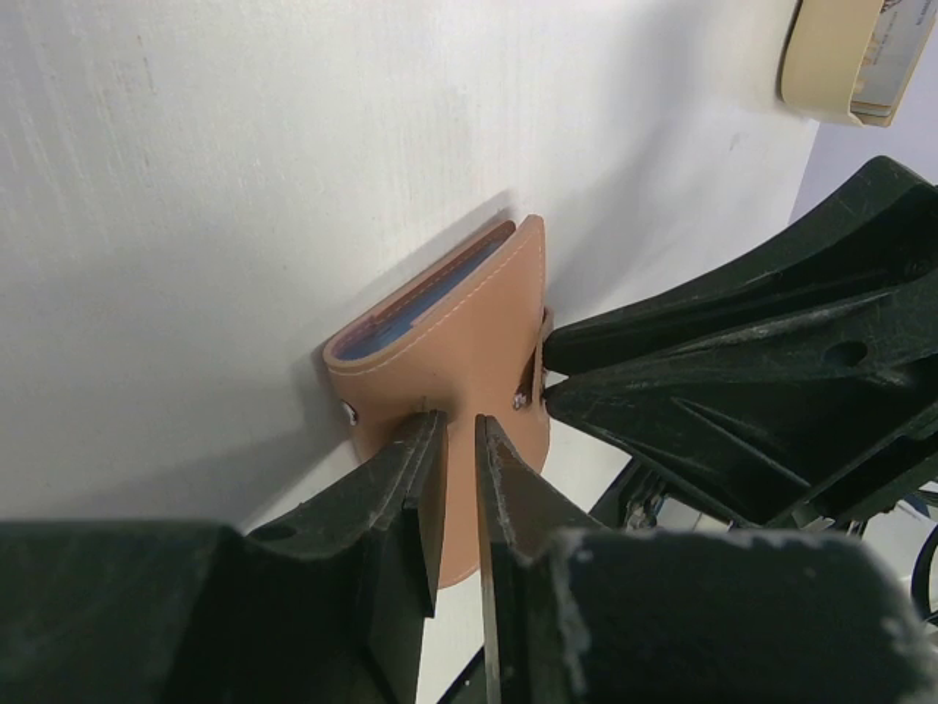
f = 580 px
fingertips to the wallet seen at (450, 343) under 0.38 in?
nope
